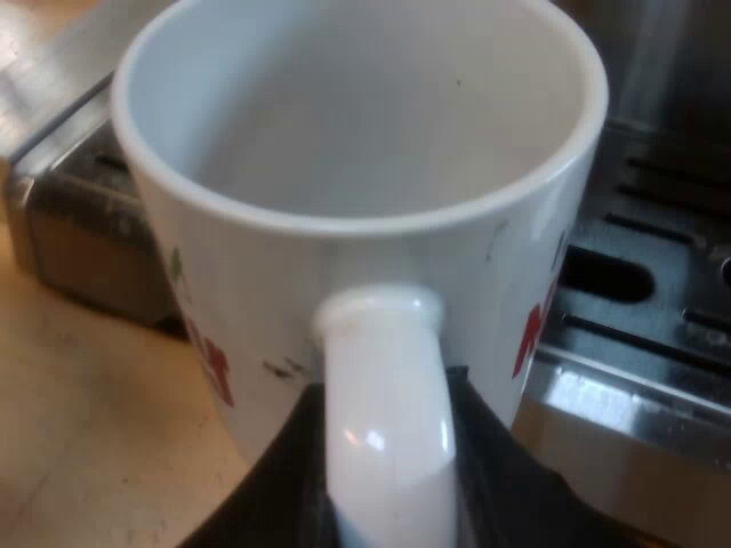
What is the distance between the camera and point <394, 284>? 10.7 centimeters.
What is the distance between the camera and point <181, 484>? 24.5 centimeters.
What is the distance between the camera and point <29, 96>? 32.3 centimeters.
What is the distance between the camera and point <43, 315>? 29.6 centimeters.
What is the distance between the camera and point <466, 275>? 11.5 centimeters.
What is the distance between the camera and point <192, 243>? 11.4 centimeters.
